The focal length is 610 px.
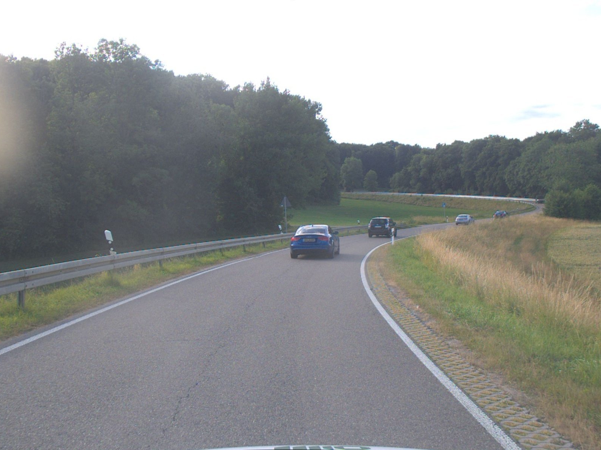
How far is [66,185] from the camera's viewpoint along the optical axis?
65425 mm

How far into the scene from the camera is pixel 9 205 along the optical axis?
61.7 metres

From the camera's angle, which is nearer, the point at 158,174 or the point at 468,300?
the point at 468,300

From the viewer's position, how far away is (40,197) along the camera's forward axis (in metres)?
59.6

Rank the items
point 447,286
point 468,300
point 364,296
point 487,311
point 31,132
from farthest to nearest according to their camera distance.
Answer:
1. point 31,132
2. point 447,286
3. point 364,296
4. point 468,300
5. point 487,311

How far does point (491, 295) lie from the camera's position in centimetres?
1362

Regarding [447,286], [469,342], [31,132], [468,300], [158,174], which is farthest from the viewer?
[158,174]

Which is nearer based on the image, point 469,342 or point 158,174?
point 469,342

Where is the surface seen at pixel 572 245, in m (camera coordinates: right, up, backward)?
(27.24, -1.91, -61.23)

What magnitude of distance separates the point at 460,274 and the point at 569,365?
36.9ft

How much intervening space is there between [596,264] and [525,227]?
29758mm

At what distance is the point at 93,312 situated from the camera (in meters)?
10.4

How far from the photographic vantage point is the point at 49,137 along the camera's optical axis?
69018mm

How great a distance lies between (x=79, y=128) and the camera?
64.8 m

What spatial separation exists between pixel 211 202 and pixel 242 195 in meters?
6.57

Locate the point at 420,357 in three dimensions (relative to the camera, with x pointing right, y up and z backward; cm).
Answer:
(141, -149, -720)

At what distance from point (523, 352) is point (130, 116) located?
68654mm

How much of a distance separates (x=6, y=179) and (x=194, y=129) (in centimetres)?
2172

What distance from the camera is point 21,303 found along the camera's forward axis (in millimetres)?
9493

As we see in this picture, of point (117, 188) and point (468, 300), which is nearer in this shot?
point (468, 300)

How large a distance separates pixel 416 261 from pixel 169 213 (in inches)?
2106

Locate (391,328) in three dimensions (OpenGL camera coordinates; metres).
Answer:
(1.37, -1.50, -9.21)

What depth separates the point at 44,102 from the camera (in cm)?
7069
